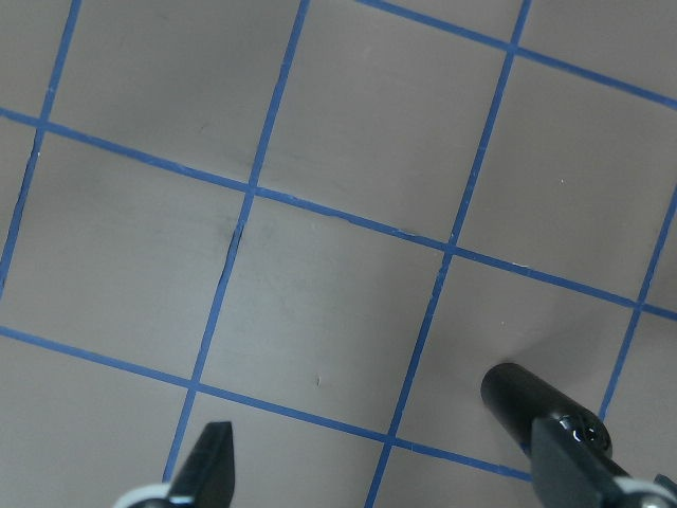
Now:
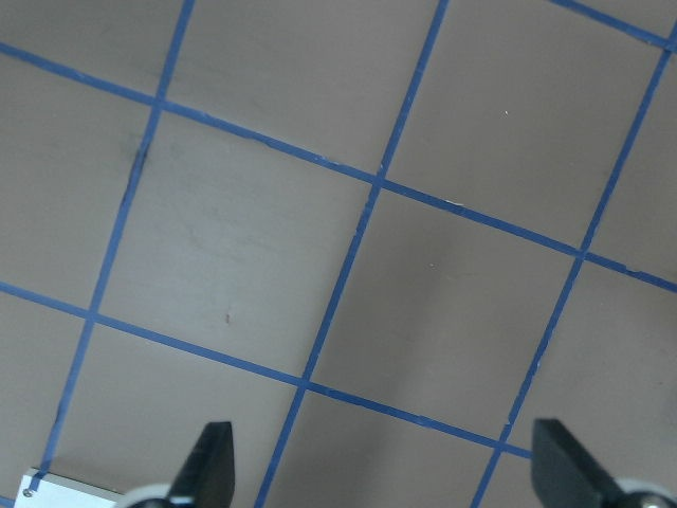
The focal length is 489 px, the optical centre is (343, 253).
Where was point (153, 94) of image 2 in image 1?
[246, 181]
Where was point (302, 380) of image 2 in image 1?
[387, 436]
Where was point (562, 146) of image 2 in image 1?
[614, 209]
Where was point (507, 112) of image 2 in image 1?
[563, 181]
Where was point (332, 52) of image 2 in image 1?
[404, 137]
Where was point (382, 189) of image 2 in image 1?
[454, 256]
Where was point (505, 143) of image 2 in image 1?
[563, 209]
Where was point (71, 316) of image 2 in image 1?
[175, 387]
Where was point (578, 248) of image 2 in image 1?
[635, 300]
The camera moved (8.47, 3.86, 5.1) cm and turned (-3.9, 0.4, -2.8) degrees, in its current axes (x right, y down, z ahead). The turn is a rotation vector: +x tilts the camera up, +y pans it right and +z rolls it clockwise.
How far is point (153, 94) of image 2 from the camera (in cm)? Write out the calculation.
In image 1: (246, 181)
Lens distortion: small
Corrected for the turn = (246, 181) rotated by (3.9, -0.4, 2.8) degrees = (246, 142)
Shift in x = 246 - 153 = 93 px
Pixels from centre = 246 - 343 = -97 px
Depth = (focal length * move right - pixels from centre * move ahead) / shift = (489 * 8.47 - (-97) * 5.1) / 93 = (4141.83 - (-494.7)) / 93 = 4636.53 / 93 = 49.9 cm
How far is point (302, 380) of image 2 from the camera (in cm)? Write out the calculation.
In image 1: (387, 436)
Lens distortion: small
Corrected for the turn = (387, 436) rotated by (3.9, -0.4, 2.8) degrees = (375, 401)
Shift in x = 375 - 302 = 73 px
Pixels from centre = 375 - 343 = 32 px
Depth = (focal length * move right - pixels from centre * move ahead) / shift = (489 * 8.47 - 32 * 5.1) / 73 = (4141.83 - 163.2) / 73 = 3978.63 / 73 = 54.5 cm
